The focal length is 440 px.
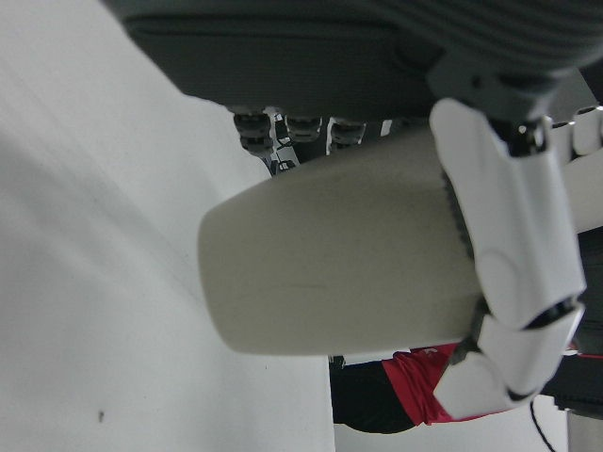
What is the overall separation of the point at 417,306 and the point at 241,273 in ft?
0.161

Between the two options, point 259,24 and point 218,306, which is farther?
point 218,306

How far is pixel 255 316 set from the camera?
0.407ft

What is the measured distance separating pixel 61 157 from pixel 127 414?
18.5 cm

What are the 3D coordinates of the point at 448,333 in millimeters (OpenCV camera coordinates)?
(36, 27, 108)

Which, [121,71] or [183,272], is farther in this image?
[183,272]

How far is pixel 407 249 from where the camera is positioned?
0.106m

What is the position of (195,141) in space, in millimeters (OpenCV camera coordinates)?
(-128, -99, 520)

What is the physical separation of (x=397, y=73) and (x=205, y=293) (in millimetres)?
84

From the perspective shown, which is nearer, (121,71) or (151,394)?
(151,394)

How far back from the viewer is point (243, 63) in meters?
0.081

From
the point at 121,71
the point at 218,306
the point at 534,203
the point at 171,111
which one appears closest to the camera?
the point at 534,203

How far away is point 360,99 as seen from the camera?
0.089 m

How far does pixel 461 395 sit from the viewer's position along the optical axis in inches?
4.20

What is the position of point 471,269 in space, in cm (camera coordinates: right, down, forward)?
(3.9, 1.1, 10.1)

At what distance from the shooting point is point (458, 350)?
4.10 inches

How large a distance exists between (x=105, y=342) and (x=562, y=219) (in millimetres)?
301

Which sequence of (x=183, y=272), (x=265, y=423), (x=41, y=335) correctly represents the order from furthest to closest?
(x=265, y=423), (x=183, y=272), (x=41, y=335)

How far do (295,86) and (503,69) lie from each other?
0.039 meters

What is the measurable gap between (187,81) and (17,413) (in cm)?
22.3

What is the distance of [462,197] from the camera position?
0.080 metres

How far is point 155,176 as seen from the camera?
0.411 m

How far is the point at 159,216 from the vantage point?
1.329ft
